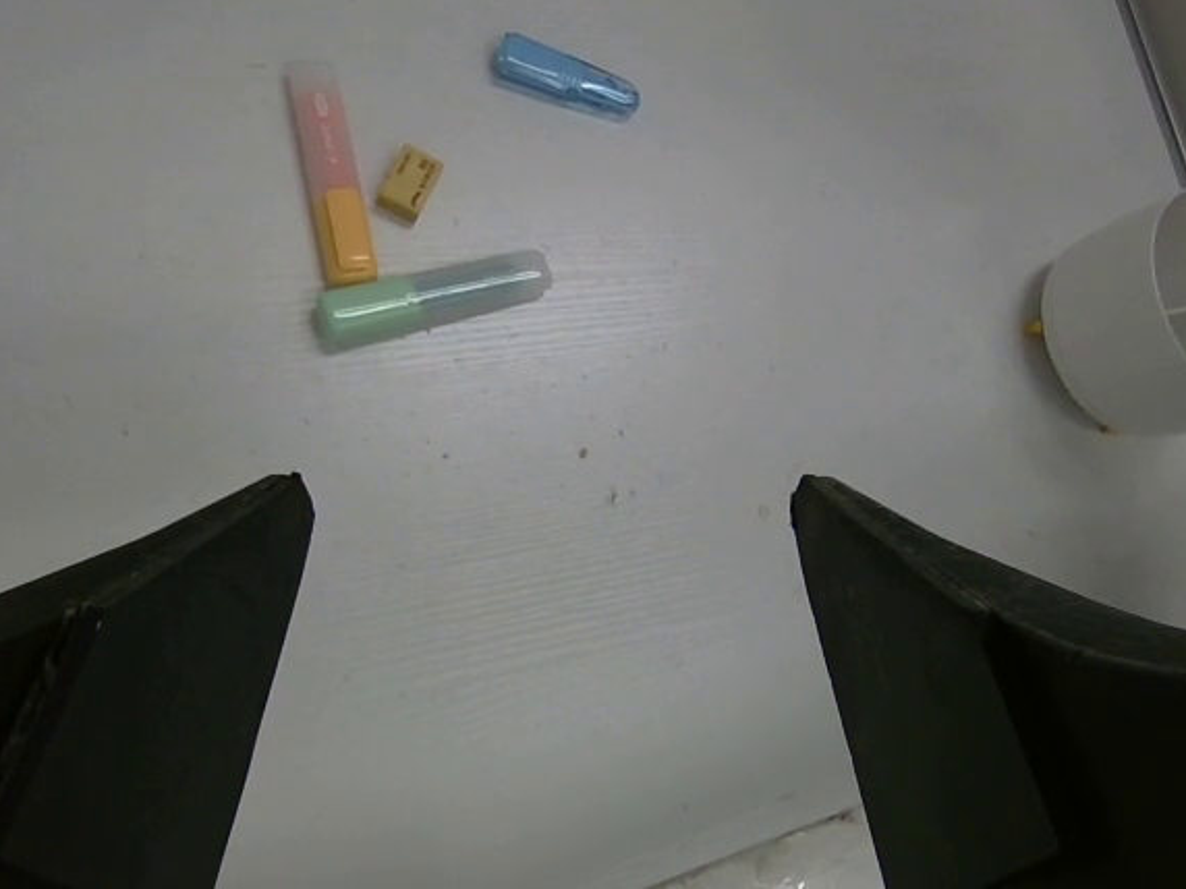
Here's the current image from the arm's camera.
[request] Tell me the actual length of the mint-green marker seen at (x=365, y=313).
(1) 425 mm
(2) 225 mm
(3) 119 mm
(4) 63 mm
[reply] (3) 119 mm
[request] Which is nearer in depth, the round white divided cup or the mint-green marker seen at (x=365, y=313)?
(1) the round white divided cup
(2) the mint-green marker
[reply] (2) the mint-green marker
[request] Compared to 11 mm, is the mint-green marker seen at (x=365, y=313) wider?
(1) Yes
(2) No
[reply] (1) Yes
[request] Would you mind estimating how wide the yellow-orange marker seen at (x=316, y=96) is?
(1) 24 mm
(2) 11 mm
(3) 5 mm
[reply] (1) 24 mm
